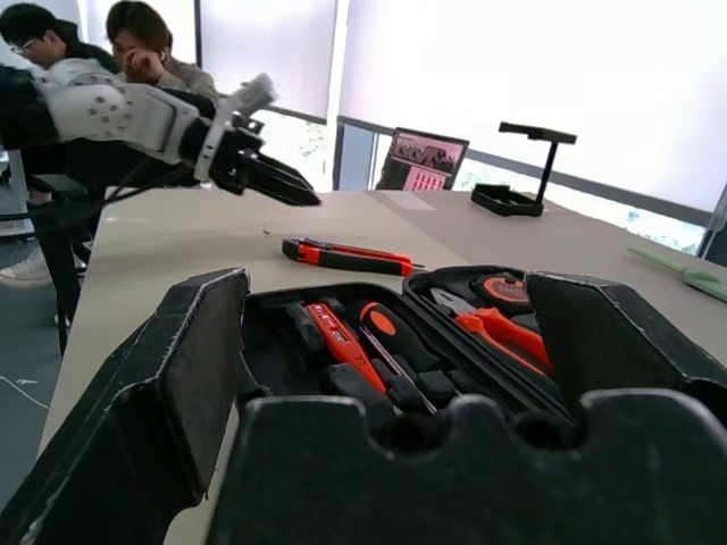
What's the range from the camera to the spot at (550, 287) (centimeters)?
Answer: 9.2 centimeters
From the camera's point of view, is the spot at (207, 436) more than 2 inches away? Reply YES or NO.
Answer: YES
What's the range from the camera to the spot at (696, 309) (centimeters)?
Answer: 47.1 centimeters
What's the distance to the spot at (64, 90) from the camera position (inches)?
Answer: 13.9 inches
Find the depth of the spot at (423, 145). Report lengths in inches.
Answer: 44.2 inches
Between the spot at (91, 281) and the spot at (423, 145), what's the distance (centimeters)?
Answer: 90.4 centimeters
